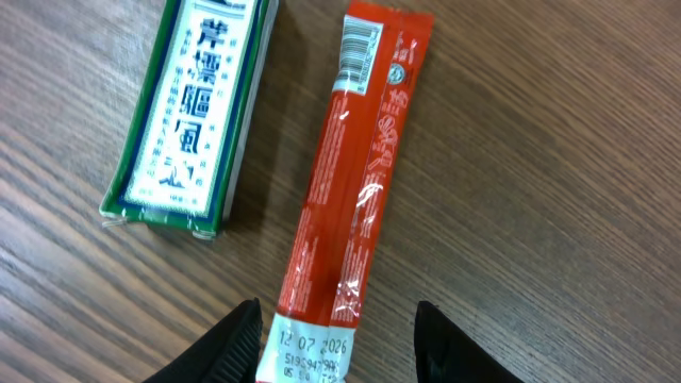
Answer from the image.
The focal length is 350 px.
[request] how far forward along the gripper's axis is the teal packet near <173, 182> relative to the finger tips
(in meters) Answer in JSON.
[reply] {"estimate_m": 0.019}
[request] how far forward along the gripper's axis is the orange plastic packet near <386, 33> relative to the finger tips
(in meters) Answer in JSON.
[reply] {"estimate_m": 0.073}
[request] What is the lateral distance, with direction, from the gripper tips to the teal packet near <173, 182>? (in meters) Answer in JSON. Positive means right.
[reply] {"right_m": -0.047}
